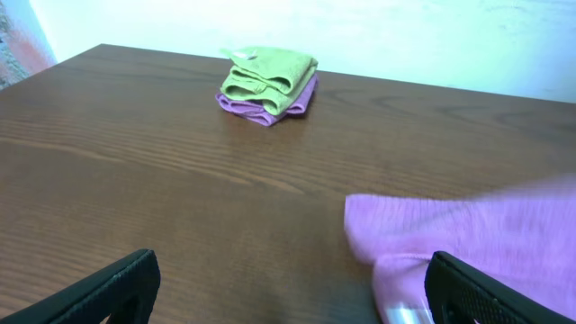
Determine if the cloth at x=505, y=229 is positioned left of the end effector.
No
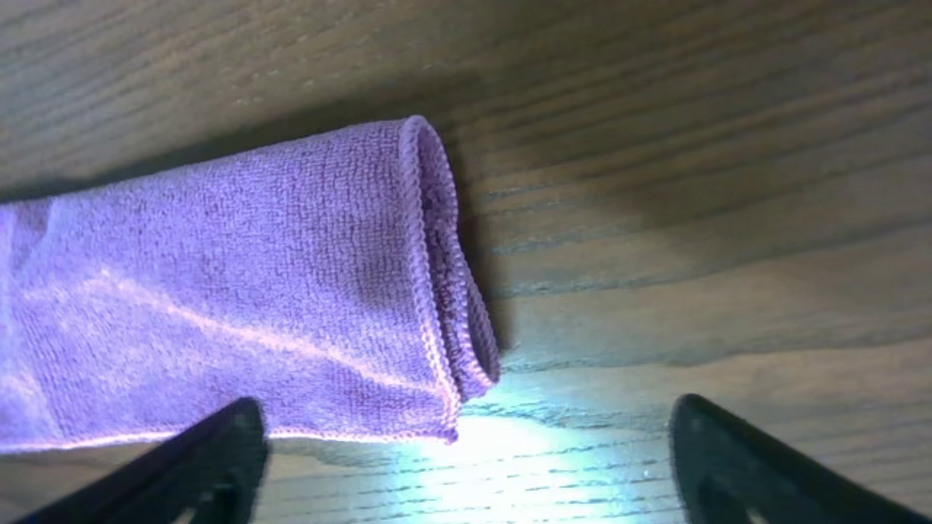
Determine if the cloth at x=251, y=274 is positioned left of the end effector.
Yes
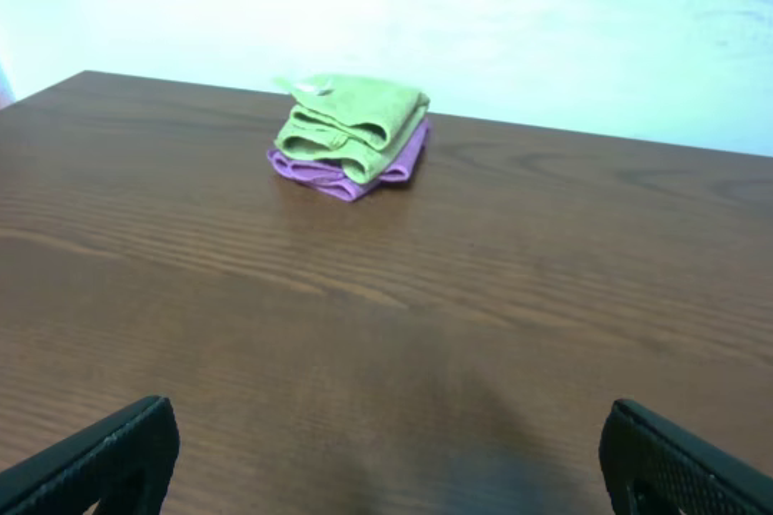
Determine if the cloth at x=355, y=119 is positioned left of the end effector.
Yes
